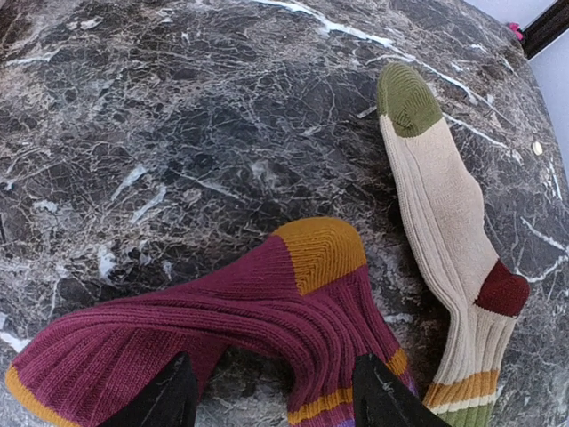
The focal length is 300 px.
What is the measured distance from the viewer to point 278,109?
16.3 centimetres

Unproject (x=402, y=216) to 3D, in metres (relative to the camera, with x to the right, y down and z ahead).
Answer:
(0.066, 0.001, 0.149)

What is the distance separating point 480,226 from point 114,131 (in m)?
0.224

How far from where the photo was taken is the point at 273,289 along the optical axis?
117 mm

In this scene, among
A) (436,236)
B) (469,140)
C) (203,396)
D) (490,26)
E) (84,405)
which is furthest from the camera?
(490,26)

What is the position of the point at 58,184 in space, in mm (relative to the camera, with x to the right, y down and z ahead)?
(-113, -15, 130)

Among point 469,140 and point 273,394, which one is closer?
point 273,394

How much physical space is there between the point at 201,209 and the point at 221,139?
0.039m

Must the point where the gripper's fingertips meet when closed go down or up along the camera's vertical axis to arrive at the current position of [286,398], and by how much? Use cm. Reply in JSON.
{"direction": "down", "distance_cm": 3.6}

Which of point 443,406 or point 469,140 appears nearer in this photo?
point 443,406

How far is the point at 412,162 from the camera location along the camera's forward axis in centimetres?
16.3

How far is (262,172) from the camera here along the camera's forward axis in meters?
0.152

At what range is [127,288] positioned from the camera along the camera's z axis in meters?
0.126

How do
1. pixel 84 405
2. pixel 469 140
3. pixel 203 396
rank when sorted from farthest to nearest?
pixel 469 140, pixel 203 396, pixel 84 405

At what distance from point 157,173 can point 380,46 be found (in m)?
0.180

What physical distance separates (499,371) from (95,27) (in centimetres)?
34.9

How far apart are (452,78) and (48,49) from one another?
1.004 feet

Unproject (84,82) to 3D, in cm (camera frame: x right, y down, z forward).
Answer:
(-11.5, -7.9, 14.5)

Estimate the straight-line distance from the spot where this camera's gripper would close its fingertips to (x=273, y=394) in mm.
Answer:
47

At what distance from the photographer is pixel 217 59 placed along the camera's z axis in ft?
0.540

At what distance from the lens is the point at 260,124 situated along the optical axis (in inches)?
6.25

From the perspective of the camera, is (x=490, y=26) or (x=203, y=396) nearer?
(x=203, y=396)

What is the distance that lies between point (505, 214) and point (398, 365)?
0.144 meters

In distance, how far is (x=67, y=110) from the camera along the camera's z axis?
13.9 centimetres

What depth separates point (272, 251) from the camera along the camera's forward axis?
12.1 cm

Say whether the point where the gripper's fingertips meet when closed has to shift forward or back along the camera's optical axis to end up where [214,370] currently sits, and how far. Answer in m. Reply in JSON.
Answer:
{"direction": "forward", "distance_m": 0.032}

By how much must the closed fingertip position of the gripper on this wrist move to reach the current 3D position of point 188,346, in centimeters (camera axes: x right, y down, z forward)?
(-3.5, 0.0, 1.5)
